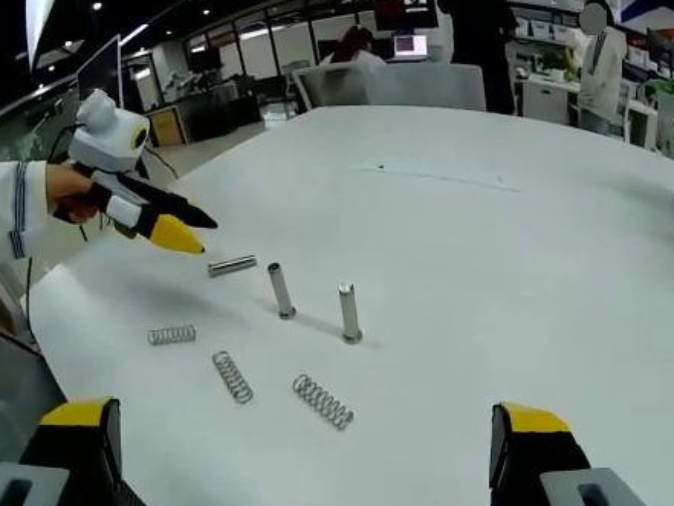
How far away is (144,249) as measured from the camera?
1.504 feet

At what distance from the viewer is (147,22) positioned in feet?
12.42

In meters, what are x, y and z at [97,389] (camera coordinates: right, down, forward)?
(-0.239, 0.138, 0.240)

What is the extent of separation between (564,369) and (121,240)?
0.67 metres

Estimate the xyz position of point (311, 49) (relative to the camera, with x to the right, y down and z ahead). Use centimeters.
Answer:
(-36.1, -362.5, 495.5)

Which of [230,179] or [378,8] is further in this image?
[378,8]

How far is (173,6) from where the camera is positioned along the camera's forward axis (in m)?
3.72

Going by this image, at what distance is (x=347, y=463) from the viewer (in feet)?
0.60

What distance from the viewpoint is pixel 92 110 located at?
219mm

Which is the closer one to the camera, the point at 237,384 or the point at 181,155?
the point at 237,384

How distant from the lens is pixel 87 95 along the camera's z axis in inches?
22.90

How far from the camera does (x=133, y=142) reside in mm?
266

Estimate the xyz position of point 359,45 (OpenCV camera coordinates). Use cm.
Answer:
(17.1, -124.8, 166.4)

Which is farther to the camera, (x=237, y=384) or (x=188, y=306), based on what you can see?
(x=188, y=306)

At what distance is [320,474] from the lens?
0.18 m

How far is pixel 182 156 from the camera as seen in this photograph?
388.2 centimetres

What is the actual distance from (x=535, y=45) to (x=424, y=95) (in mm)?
4522

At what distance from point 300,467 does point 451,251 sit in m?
0.28

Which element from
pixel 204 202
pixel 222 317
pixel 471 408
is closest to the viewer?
pixel 471 408

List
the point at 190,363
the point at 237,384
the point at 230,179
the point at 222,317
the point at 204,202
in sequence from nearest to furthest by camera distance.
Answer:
the point at 237,384 < the point at 190,363 < the point at 222,317 < the point at 204,202 < the point at 230,179

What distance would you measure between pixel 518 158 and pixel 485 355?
50.6 cm

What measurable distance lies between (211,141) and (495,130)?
4337mm

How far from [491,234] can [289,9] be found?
6128 mm
